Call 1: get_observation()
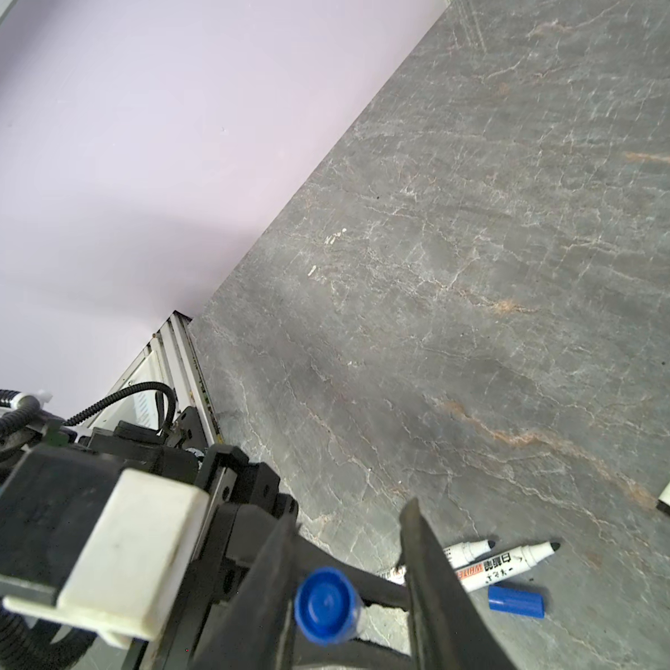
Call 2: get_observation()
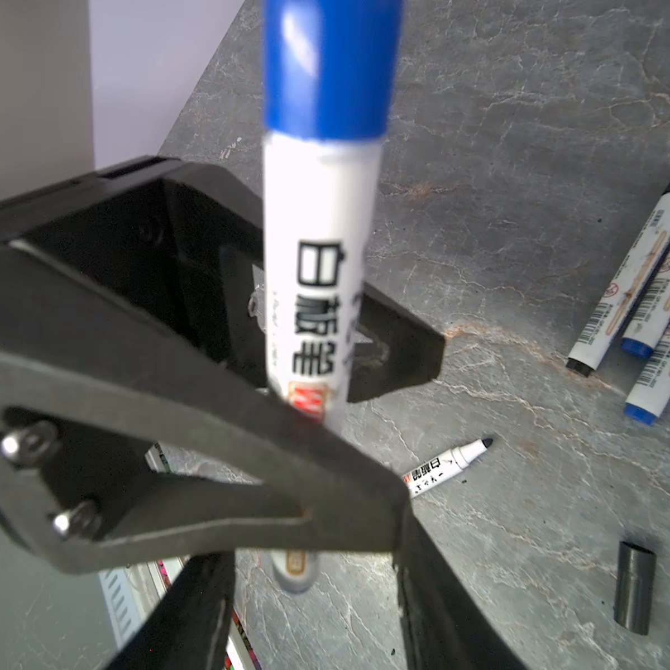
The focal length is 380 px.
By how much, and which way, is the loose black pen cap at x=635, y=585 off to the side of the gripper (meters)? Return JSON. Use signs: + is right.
{"right_m": 0.151}
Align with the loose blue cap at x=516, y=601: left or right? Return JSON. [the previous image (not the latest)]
{"estimate": "right"}
